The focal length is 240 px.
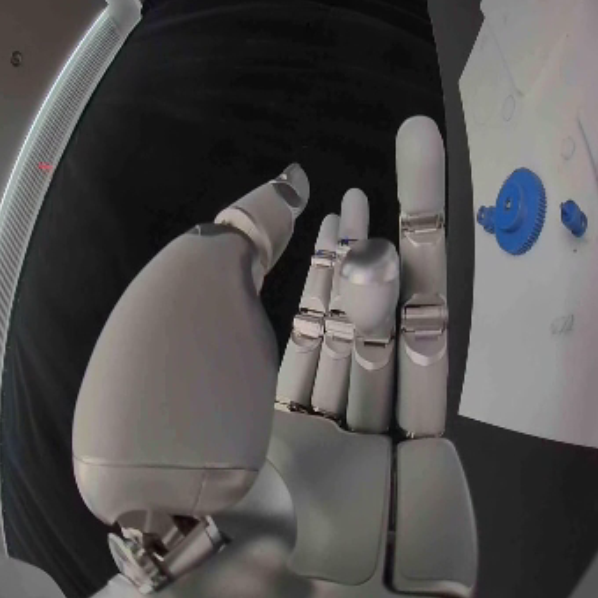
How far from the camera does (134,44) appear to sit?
0.81 m

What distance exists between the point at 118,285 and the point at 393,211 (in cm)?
76.4

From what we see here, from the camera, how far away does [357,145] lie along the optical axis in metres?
0.54

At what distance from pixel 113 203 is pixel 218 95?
0.46m

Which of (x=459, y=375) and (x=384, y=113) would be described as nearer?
(x=459, y=375)

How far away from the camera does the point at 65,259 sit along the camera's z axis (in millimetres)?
633

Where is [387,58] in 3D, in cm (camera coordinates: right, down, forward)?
(29.2, -56.6, 56.0)

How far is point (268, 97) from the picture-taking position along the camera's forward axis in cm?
59.5

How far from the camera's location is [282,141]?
1.872 ft

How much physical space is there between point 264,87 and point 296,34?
0.23 m

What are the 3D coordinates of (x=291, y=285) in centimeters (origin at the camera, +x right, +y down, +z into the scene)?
(-1.9, -2.5, 56.6)

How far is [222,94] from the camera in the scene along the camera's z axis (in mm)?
622

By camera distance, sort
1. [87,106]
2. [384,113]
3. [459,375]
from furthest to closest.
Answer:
[87,106]
[384,113]
[459,375]

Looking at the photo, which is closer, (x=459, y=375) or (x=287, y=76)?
(x=459, y=375)

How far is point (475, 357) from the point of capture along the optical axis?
21.9 centimetres

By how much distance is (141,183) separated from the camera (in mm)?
619

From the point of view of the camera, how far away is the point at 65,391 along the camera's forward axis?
55.6cm

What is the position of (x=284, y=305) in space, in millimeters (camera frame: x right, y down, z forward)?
(-35, 12, 561)

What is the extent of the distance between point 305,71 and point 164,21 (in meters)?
0.96

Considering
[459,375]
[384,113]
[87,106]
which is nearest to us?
[459,375]

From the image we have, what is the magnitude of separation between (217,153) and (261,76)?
0.26 meters

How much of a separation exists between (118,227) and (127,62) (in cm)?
87.8
